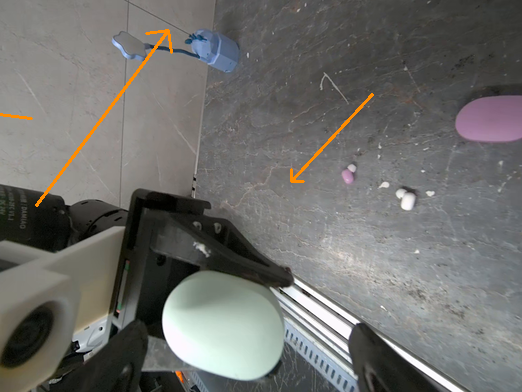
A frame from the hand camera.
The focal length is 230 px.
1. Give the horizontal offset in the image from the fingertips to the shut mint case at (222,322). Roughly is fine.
11 millimetres left
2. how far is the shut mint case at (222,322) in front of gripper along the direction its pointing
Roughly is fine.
9 millimetres
